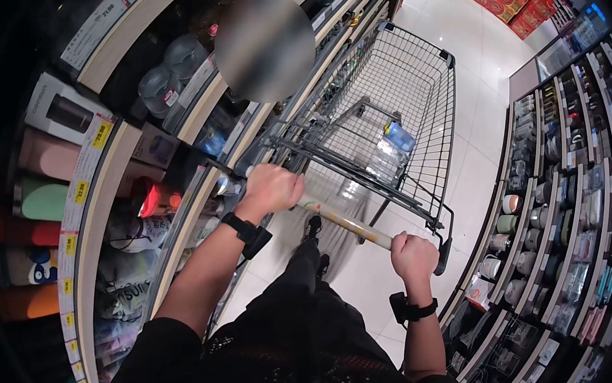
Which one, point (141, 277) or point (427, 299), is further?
point (141, 277)

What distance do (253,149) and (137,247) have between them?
36.9 centimetres

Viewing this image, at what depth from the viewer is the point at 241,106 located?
59.7 centimetres

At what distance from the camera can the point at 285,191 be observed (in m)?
0.421

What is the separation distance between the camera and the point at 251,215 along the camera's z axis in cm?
39.6

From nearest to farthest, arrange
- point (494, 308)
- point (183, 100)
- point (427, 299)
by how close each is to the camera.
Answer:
1. point (183, 100)
2. point (427, 299)
3. point (494, 308)

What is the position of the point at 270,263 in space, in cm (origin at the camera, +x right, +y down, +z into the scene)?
(-26.4, 52.8, 156.6)

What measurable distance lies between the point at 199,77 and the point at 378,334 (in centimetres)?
169.1

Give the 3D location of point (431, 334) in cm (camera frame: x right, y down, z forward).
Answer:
(23.9, 27.5, 31.2)

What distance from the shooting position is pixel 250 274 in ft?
5.165

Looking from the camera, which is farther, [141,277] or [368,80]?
[368,80]

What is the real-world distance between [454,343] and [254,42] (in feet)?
6.360

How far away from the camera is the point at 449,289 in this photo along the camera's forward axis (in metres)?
1.245

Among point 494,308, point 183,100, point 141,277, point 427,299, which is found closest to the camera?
point 183,100

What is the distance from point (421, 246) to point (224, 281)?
0.374 metres

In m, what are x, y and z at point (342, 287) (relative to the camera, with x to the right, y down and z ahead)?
(0.231, 0.619, 1.343)

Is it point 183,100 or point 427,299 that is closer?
point 183,100

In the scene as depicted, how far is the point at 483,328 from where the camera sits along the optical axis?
80.2cm

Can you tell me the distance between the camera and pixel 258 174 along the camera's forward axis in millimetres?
425

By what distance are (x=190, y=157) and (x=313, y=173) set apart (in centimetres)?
104.0

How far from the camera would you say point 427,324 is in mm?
327

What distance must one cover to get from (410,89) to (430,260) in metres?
0.895

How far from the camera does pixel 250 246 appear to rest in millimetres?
419
